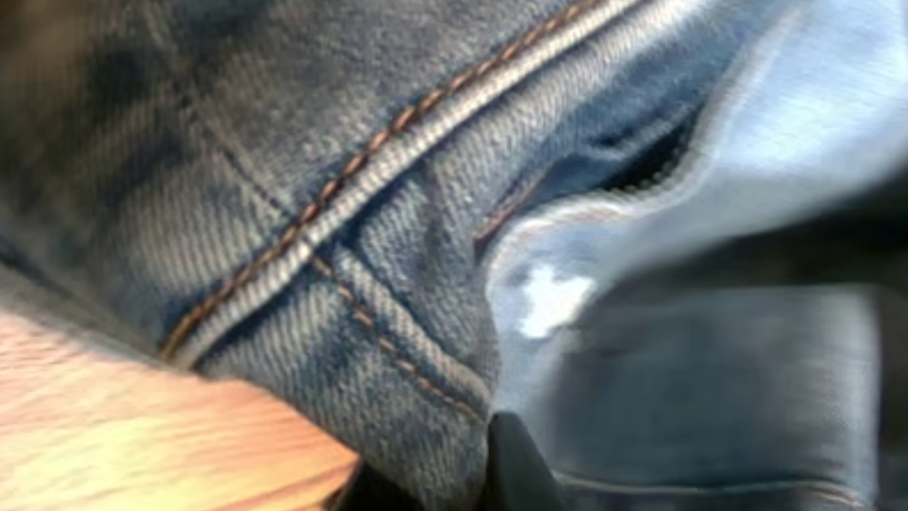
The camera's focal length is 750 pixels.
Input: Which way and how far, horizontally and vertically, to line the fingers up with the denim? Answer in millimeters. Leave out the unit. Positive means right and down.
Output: [+4, -41]
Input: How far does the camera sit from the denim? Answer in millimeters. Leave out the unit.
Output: 88
